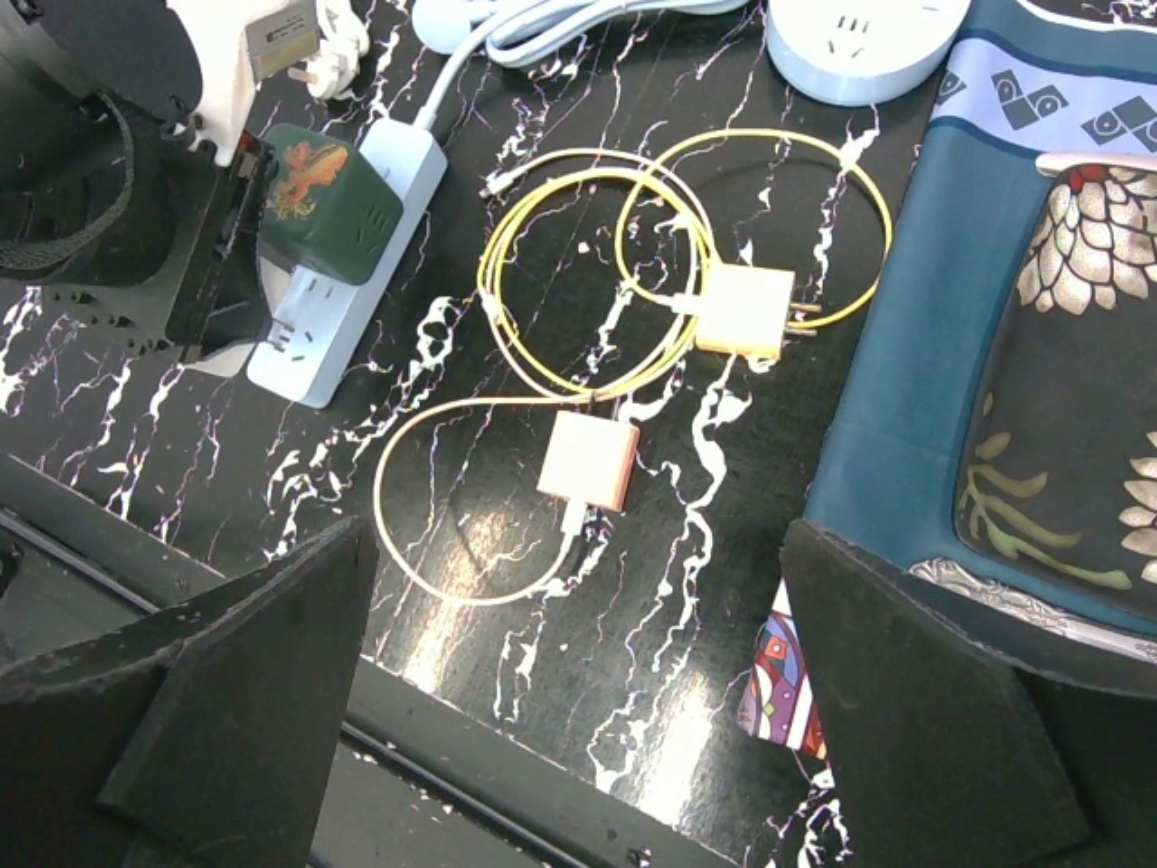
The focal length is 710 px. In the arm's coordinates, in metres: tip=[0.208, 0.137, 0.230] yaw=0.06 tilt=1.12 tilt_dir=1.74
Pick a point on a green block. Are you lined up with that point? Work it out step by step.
Green block: at (331, 208)
Going straight down, the gripper lands at: (679, 580)
Error right in the picture ≈ -0.154 m
Error up in the picture ≈ 0.176 m
Picture right, in the arm's axes = (cos(yaw), sin(yaw)) = (cos(0.06), sin(0.06)) = (0.998, 0.060)
Picture up, in the arm's axes = (-sin(yaw), cos(yaw)) = (-0.060, 0.998)
Move = error right × picture right + error up × picture up = -0.154 × (0.998, 0.060) + 0.176 × (-0.060, 0.998) = (-0.164, 0.166) m
New position = tip + move = (0.208, 0.137) + (-0.164, 0.166) = (0.044, 0.303) m
Distance to move = √((-0.164)² + 0.166²) = 0.233 m
Lined up (within 0.02 m)? 0.233 ≥ 0.02, so no
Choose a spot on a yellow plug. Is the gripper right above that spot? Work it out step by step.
Yellow plug: at (745, 306)
Going straight down, the gripper lands at: (679, 580)
Error right in the picture ≈ 0.040 m
Error up in the picture ≈ 0.129 m
Picture right, in the arm's axes = (cos(yaw), sin(yaw)) = (cos(0.06), sin(0.06)) = (0.998, 0.060)
Picture up, in the arm's axes = (-sin(yaw), cos(yaw)) = (-0.060, 0.998)
Move = error right × picture right + error up × picture up = 0.040 × (0.998, 0.060) + 0.129 × (-0.060, 0.998) = (0.032, 0.131) m
New position = tip + move = (0.208, 0.137) + (0.032, 0.131) = (0.240, 0.268) m
Distance to move = √(0.032² + 0.131²) = 0.135 m
Lined up (within 0.02 m)? 0.135 ≥ 0.02, so no
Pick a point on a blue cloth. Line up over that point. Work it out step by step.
Blue cloth: at (1031, 85)
Going straight down, the gripper lands at: (679, 580)
Error right in the picture ≈ 0.190 m
Error up in the picture ≈ 0.245 m
Picture right, in the arm's axes = (cos(yaw), sin(yaw)) = (cos(0.06), sin(0.06)) = (0.998, 0.060)
Picture up, in the arm's axes = (-sin(yaw), cos(yaw)) = (-0.060, 0.998)
Move = error right × picture right + error up × picture up = 0.190 × (0.998, 0.060) + 0.245 × (-0.060, 0.998) = (0.175, 0.256) m
New position = tip + move = (0.208, 0.137) + (0.175, 0.256) = (0.383, 0.393) m
Distance to move = √(0.175² + 0.256²) = 0.310 m
Lined up before moving (within 0.02 m)? 0.310 ≥ 0.02, so no
